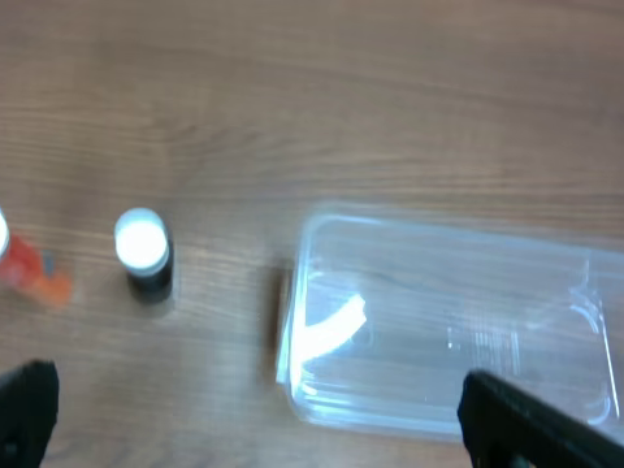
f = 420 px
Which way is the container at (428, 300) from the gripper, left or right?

right

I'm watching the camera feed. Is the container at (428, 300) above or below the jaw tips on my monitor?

above

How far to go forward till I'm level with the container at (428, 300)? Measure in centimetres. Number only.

24.1

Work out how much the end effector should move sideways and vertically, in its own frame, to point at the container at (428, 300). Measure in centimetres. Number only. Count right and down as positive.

(15.2, 14.5)

